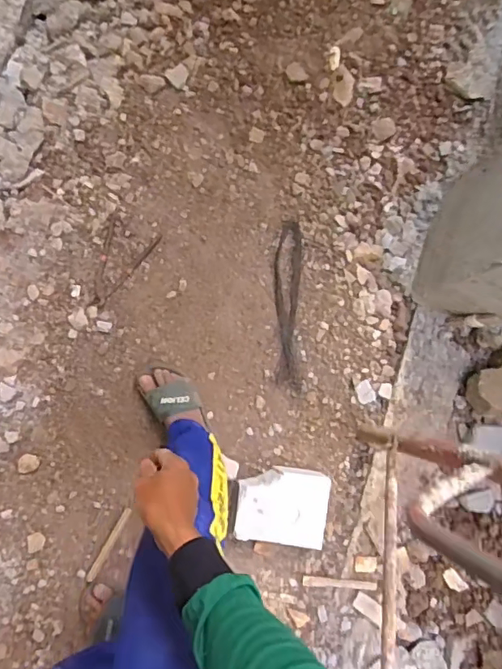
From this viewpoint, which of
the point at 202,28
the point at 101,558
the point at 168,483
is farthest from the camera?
the point at 202,28

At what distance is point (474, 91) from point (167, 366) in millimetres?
1049

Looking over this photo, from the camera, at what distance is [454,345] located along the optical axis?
1.312 metres

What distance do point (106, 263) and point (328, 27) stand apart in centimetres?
83.8

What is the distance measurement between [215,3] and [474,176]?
77.5 cm

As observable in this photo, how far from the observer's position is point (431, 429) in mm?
1327

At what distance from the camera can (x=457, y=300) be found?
46.86 inches

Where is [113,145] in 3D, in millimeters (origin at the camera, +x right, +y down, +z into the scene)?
(-330, -454, 1256)

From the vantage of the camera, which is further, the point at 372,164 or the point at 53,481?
the point at 372,164

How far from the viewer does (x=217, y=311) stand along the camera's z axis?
1.260 metres

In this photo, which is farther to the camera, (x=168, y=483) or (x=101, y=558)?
(x=101, y=558)

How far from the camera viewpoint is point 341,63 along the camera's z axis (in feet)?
4.430

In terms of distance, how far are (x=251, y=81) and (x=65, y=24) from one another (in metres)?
0.464

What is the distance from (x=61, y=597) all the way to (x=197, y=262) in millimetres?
823

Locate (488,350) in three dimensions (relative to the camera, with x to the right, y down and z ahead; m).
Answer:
(0.607, 0.040, 1.336)

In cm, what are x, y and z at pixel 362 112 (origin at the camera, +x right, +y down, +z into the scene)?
(28.6, -57.0, 134.1)

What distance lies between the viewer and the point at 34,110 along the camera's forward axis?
122.2 centimetres

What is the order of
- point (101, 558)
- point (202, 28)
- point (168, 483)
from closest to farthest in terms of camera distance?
point (168, 483)
point (101, 558)
point (202, 28)

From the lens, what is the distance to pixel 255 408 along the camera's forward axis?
1248 mm

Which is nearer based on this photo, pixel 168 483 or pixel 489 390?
pixel 168 483

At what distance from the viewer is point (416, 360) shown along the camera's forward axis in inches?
51.41

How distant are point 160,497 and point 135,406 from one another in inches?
27.08

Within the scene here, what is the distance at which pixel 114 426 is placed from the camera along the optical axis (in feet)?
3.994
